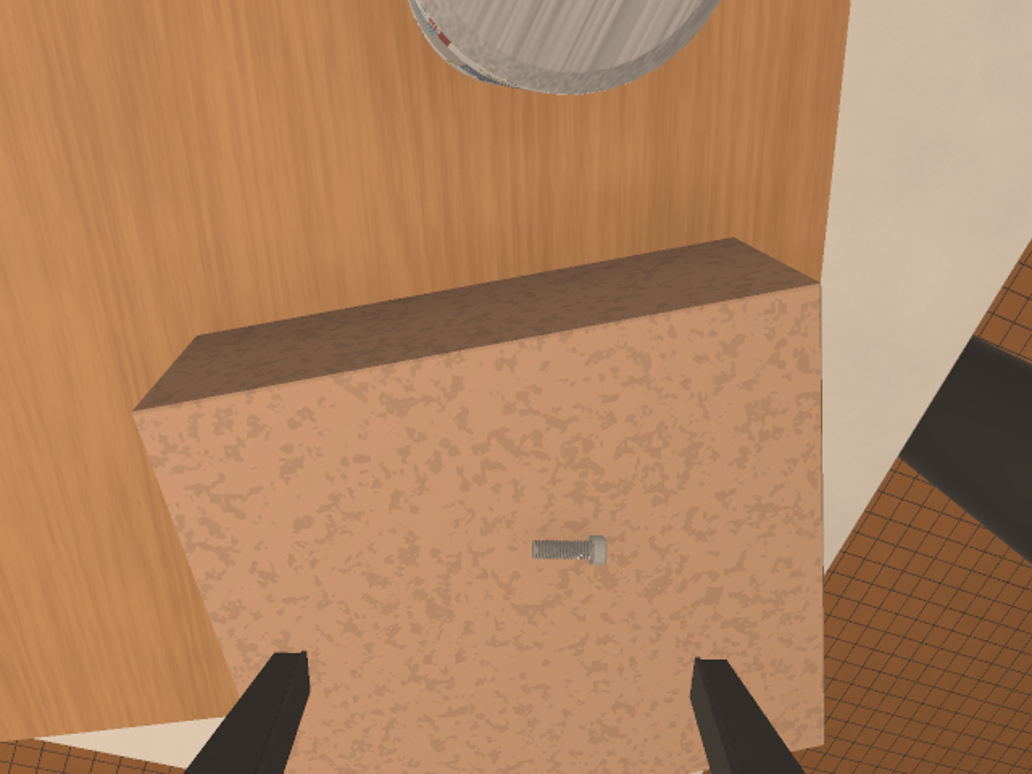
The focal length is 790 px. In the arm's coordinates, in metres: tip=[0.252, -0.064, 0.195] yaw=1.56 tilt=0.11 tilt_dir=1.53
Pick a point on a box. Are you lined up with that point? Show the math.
Box: pixel (492, 447)
Where the gripper would land: (467, 418)
Error right in the picture ~ 0.007 m
Error up in the picture ~ -0.009 m
Picture right, in the arm's axes = (cos(yaw), sin(yaw)) = (cos(1.56), sin(1.56)) = (0.011, 1.000)
Picture up, in the arm's axes = (-sin(yaw), cos(yaw)) = (-1.000, 0.011)
Move = error right * picture right + error up * picture up = 0.007 * (0.011, 1.000) + (-0.009) * (-1.000, 0.011) = (0.009, 0.007) m
Target = tip + move = (0.252, -0.064) + (0.009, 0.007) = (0.261, -0.057) m
Length of the move = sqrt(0.009**2 + 0.007**2) = 0.011 m
Lined up (within 0.02 m)? 0.011 < 0.02, so yes
